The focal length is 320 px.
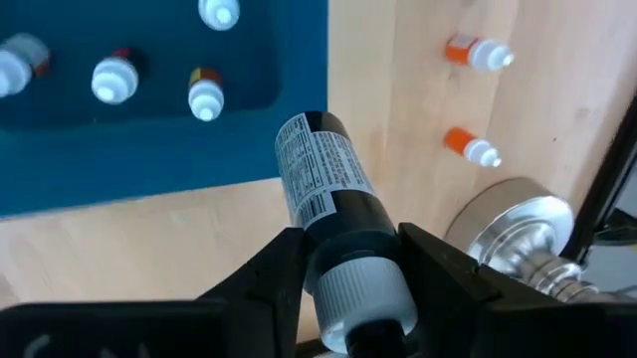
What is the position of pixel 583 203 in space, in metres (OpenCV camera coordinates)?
(0.300, 0.026, 0.362)

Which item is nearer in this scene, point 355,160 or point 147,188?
point 355,160

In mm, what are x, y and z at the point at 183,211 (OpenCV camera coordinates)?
(-99, 23, 234)

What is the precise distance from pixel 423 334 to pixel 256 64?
0.17 m

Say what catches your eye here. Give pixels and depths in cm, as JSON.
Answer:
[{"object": "dark bottle", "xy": [333, 203], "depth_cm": 10.0}]

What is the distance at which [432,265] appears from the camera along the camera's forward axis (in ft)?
0.26

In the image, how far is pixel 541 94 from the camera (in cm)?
27.3

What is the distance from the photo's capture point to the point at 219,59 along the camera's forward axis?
193mm

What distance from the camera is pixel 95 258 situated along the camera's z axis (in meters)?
0.23

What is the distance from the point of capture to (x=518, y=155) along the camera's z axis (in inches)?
11.80

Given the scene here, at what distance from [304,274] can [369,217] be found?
0.03 m

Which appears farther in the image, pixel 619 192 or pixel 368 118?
pixel 619 192

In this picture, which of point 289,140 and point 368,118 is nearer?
point 289,140

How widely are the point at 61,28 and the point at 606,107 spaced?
0.43m

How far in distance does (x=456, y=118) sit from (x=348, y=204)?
0.20m

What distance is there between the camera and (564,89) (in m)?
0.28

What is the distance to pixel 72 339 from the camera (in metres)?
0.04

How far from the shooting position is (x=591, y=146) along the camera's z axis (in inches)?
12.68
